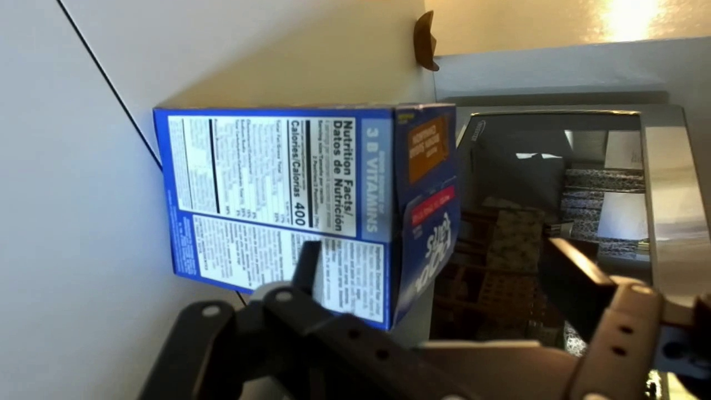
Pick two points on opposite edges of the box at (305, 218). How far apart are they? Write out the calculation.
Real size ~ 15.7 cm
Edges: (169, 220), (458, 216)
Size in the image = sqrt((458 - 169)**2 + (220 - 216)**2) = 289 px
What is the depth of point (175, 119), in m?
0.205
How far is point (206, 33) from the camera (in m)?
0.239
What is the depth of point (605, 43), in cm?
47.1
